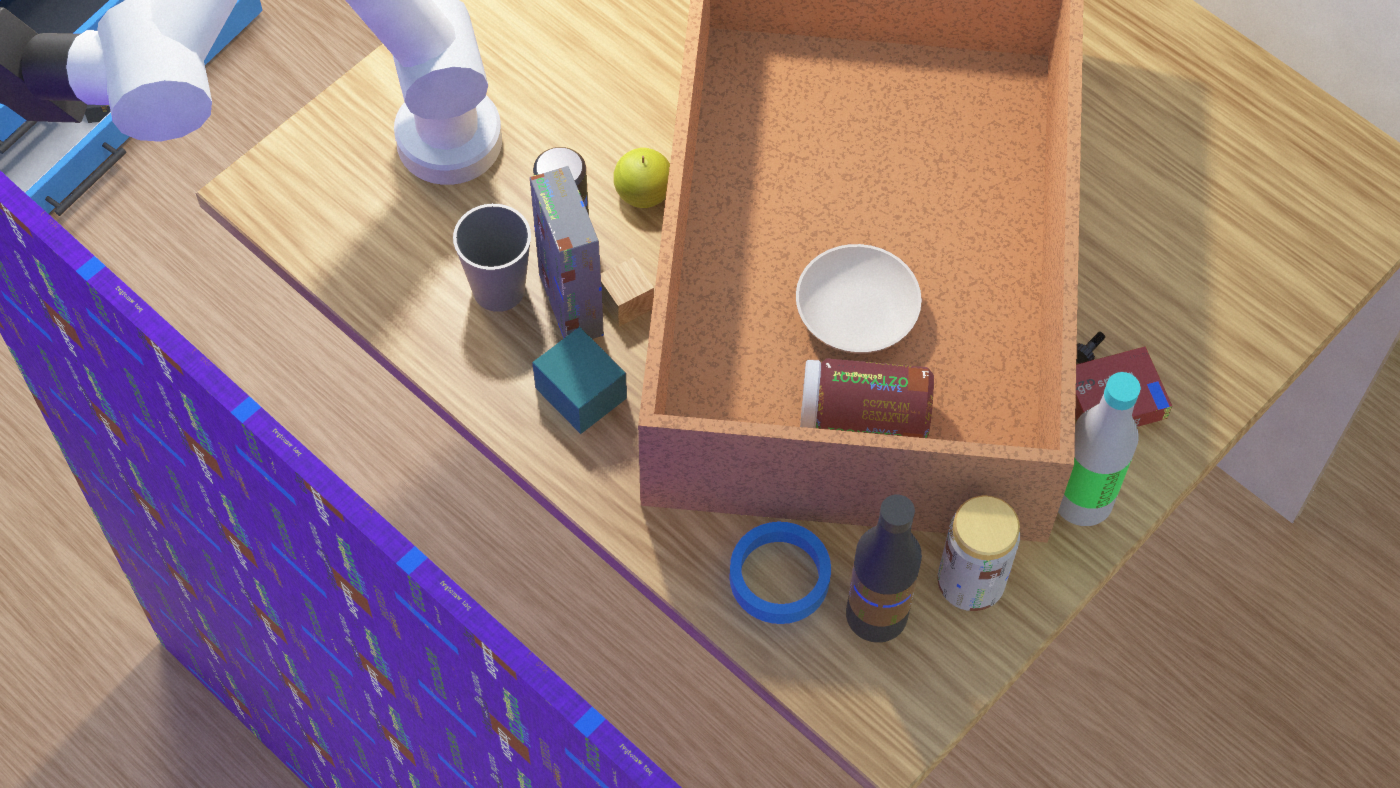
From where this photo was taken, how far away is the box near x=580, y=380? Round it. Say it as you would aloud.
Two hundred twenty-seven centimetres
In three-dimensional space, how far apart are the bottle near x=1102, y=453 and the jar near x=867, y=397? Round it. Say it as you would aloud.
Twenty-four centimetres
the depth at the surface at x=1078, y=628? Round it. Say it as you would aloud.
Three hundred nine centimetres
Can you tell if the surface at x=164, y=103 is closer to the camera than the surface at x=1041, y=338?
Yes
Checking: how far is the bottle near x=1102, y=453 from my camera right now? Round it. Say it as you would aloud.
Two hundred thirteen centimetres
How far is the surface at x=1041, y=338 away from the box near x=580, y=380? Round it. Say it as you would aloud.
Forty-seven centimetres
